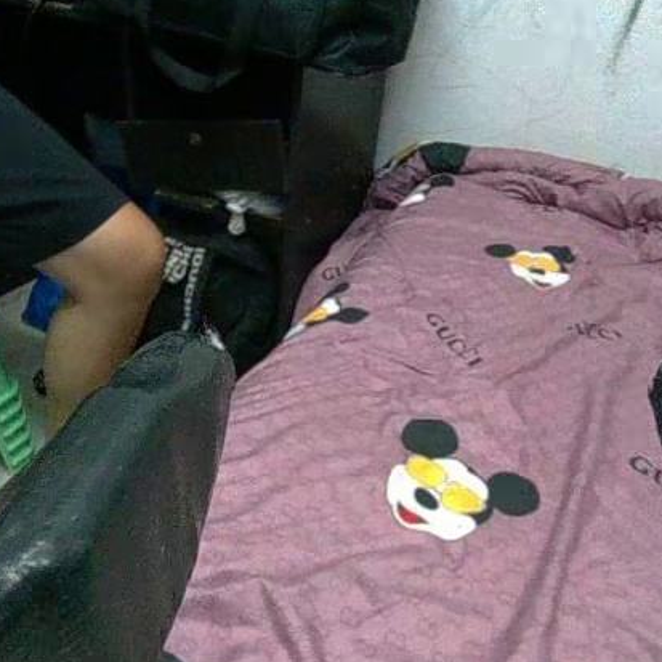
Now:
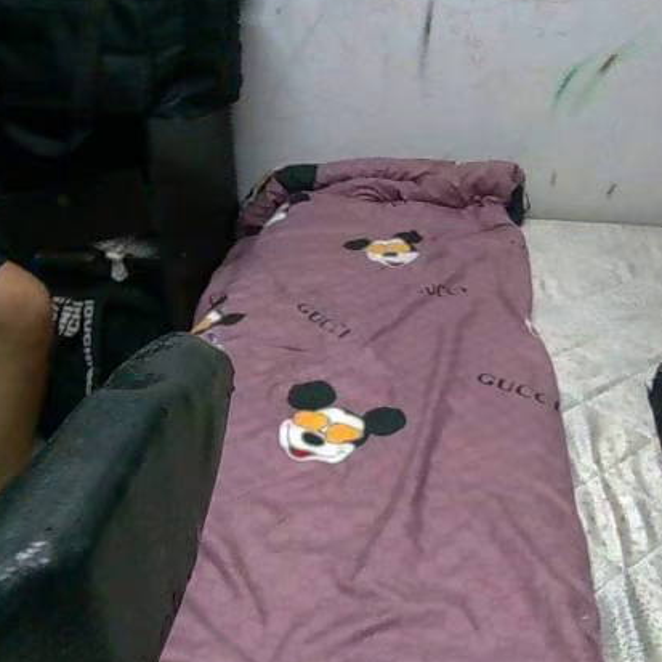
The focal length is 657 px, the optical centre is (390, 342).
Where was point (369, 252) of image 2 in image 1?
[513, 263]
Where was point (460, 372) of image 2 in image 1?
[611, 450]
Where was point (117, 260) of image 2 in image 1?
[237, 213]
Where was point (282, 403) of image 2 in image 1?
[395, 440]
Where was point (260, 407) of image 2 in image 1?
[369, 440]
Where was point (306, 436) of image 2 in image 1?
[419, 494]
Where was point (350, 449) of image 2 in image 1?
[469, 525]
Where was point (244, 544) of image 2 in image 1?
[330, 634]
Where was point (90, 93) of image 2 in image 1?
[249, 29]
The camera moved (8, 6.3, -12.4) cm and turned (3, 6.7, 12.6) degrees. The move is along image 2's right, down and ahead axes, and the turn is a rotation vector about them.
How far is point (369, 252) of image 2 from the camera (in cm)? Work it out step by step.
Match in image 1: (513, 263)
Lens distortion: small
Without the rotation = (513, 263) rotated by (-3, -6.7, -12.6) degrees = (419, 282)
Parallax in x = 419 − 369 = 50 px
Pixels from centre = 419 − 390 = 29 px
Depth = (focal length × move right − pixels from centre × move ahead) / parallax = (657 × 8 − 29 × (-12.4)) / 50 = (5256 − (-359.6)) / 50 = 5615.6 / 50 = 112.3 cm
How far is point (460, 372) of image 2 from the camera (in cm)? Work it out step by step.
Match in image 1: (611, 450)
Lens distortion: small
Without the rotation = (611, 450) rotated by (-3, -6.7, -12.6) degrees = (552, 440)
Parallax in x = 552 − 460 = 92 px
Pixels from centre = 552 − 390 = 162 px
Depth = (focal length × move right − pixels from centre × move ahead) / parallax = (657 × 8 − 162 × (-12.4)) / 92 = (5256 − (-2008.8)) / 92 = 7264.8 / 92 = 79.0 cm
